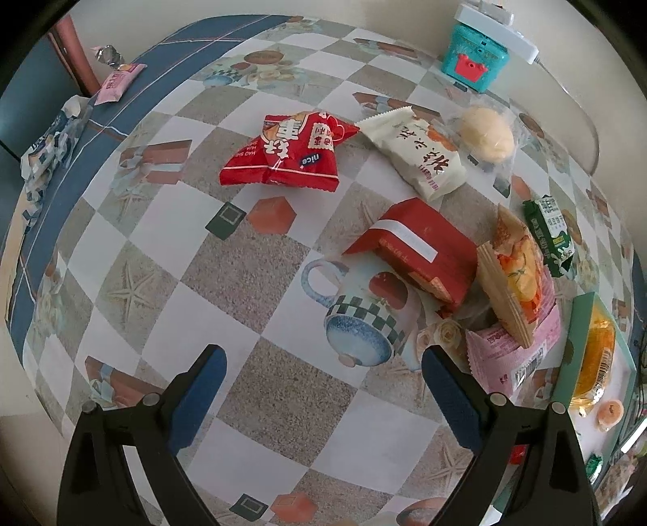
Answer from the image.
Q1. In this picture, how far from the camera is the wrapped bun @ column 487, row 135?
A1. Roughly 0.154 m.

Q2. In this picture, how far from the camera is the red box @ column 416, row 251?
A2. Roughly 0.132 m.

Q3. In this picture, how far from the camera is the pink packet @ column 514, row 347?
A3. Roughly 0.112 m.

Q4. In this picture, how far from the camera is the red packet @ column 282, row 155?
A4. Roughly 0.129 m.

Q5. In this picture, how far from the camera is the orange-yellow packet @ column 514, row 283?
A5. Roughly 0.104 m.

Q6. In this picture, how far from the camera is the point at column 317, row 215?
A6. Roughly 0.161 m.

